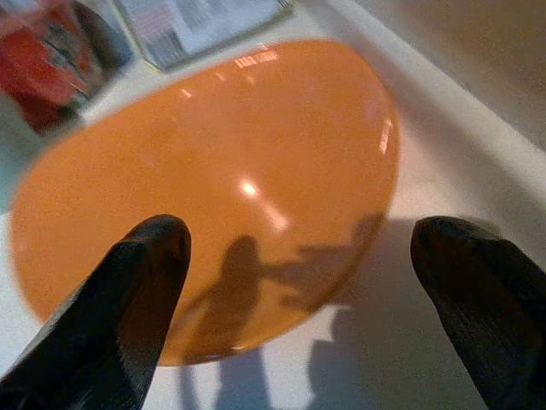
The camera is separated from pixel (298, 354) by 11.7 cm.
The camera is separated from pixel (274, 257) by 13.9 cm.
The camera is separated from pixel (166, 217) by 9.5 cm.
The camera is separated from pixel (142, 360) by 7.0 cm.
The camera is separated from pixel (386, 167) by 14.5 cm.
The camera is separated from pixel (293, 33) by 28.3 cm.
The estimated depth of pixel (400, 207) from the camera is 13.9 cm.
